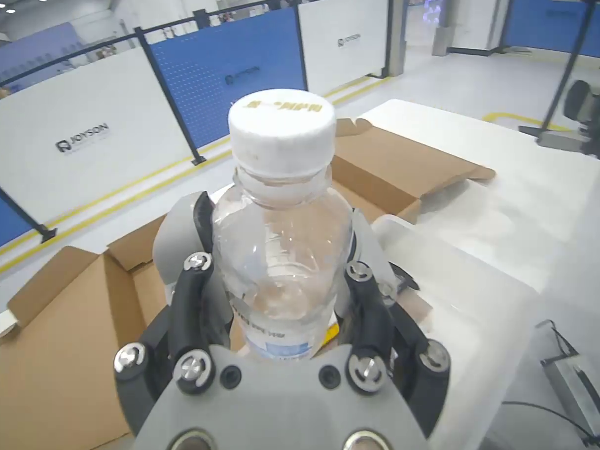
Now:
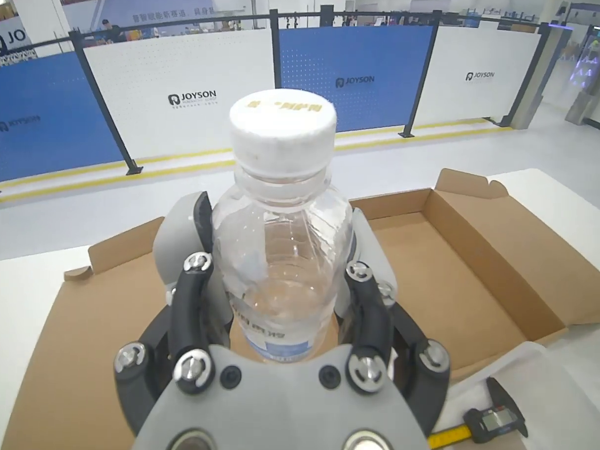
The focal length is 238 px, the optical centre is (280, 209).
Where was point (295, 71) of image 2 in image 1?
[182, 81]
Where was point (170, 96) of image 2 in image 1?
[59, 144]
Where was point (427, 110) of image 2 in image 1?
[317, 83]
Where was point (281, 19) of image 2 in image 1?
[155, 33]
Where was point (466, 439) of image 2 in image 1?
hidden
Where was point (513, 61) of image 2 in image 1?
[375, 18]
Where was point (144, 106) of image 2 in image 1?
[37, 162]
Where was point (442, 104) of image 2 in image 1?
[330, 74]
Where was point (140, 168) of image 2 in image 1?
[53, 231]
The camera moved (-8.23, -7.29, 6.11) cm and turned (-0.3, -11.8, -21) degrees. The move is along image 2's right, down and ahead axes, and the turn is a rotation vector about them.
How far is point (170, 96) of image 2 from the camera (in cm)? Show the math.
In image 1: (59, 144)
Lens distortion: too large to triangulate
Depth by eye ≈ 197.7 cm
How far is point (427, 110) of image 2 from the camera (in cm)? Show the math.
In image 1: (317, 83)
Lens distortion: small
With the camera's turn undone = (317, 83) rotated by (0.3, 11.8, 21) degrees = (416, 104)
Parallax in x = 416 - 427 = -11 px
Pixels from centre = 416 - 280 = 136 px
Depth = (focal length * move right - pixels from centre * move ahead) / parallax = (238 * (-8.23) - 136 * 6.11) / (-11) = (-1958.74 - 830.96) / (-11) = -2789.7 / (-11) = 253.6 cm
